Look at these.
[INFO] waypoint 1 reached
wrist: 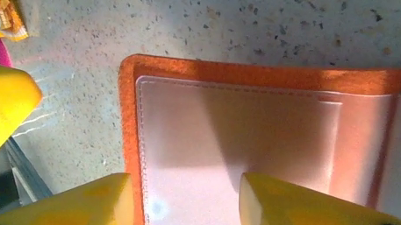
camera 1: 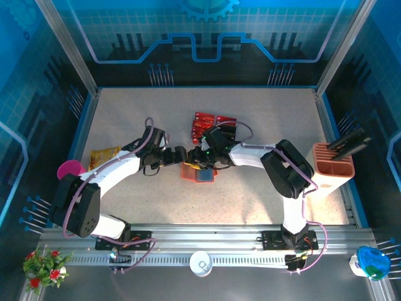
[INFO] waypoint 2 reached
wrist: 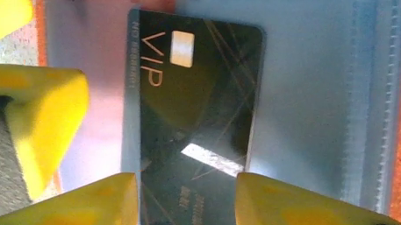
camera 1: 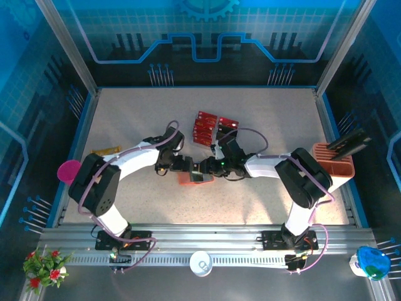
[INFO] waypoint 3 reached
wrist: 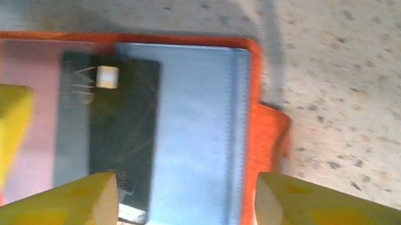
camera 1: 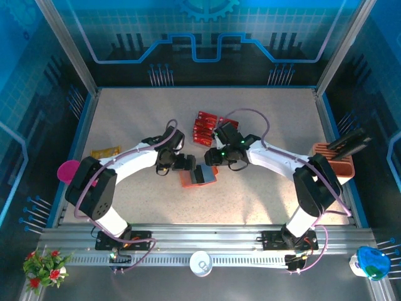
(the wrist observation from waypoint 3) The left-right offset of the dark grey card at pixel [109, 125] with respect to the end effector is 38mm left.
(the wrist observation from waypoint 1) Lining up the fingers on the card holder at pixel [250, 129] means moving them 18mm right and 14mm up.
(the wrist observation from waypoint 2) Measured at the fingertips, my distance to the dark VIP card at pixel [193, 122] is 25mm.
